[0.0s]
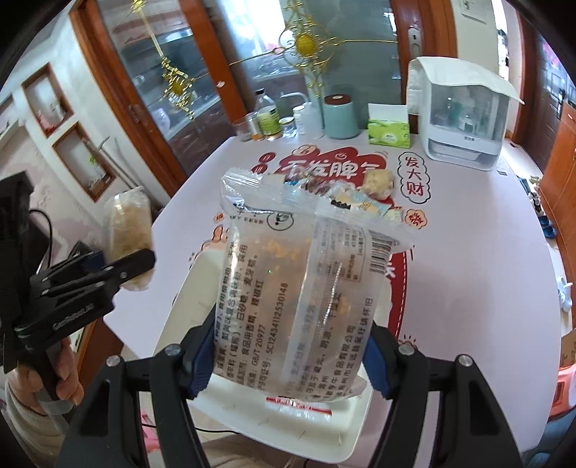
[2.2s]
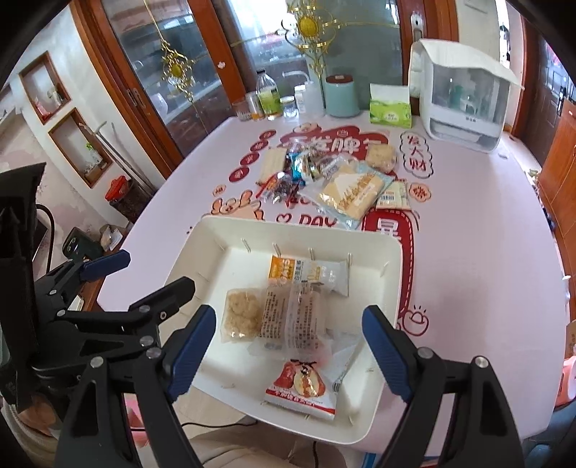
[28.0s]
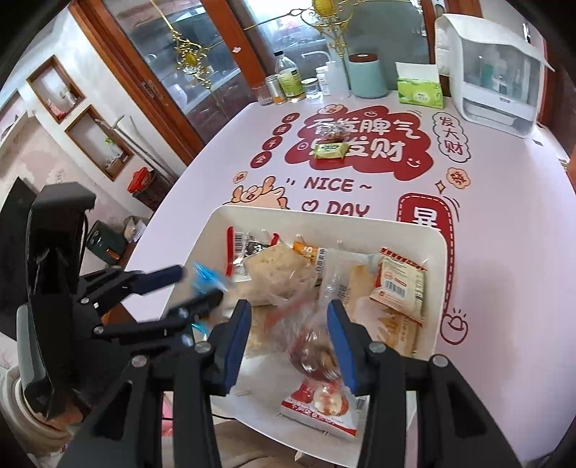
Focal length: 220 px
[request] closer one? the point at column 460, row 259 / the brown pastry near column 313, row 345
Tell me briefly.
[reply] That would be the brown pastry near column 313, row 345.
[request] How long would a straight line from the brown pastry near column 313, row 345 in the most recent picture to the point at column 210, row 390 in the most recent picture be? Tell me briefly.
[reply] Straight line: 5.6 in.
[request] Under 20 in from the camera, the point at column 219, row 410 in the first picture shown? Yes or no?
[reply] yes
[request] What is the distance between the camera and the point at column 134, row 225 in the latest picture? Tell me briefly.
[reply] 50.0 in or so.
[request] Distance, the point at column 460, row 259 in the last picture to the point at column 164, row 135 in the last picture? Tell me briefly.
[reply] I get 60.7 in.
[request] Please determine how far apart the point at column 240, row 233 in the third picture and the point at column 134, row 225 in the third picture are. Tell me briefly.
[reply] That's roughly 54.1 in.
